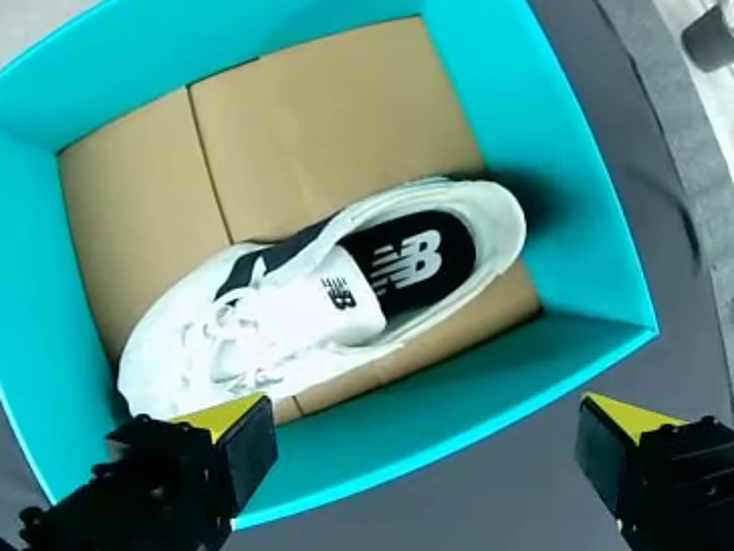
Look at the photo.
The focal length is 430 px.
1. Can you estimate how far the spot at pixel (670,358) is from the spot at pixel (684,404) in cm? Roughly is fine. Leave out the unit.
6
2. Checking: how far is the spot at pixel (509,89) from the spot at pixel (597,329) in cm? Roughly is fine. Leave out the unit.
16
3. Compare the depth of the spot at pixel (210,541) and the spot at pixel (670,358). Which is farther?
spot at pixel (670,358)
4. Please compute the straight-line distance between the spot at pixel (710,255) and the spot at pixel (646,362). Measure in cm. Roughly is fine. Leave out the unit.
15
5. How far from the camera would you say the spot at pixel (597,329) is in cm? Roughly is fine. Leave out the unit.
23
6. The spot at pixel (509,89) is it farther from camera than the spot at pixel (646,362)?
No
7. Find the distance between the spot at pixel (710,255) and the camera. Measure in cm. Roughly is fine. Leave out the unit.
35
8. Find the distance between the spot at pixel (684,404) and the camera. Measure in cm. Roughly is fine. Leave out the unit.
35
